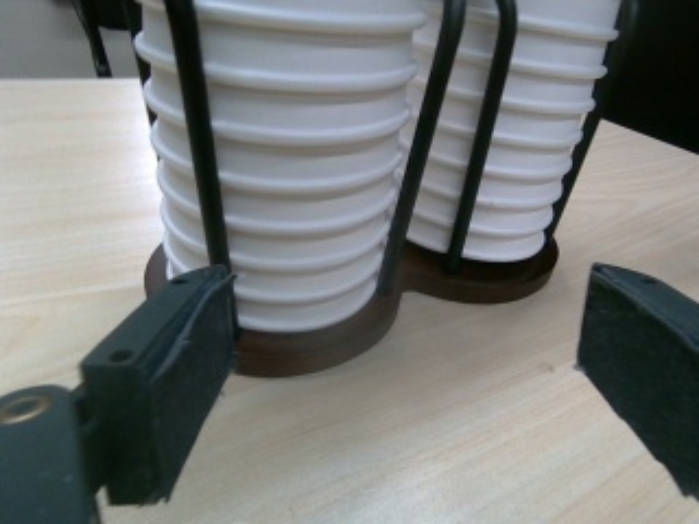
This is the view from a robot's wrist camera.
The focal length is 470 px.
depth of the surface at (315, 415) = 158 mm.
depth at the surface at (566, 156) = 204 mm.
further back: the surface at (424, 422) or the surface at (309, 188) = The surface at (424, 422).
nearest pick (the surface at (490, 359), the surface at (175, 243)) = The surface at (175, 243).
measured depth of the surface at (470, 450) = 153 mm.
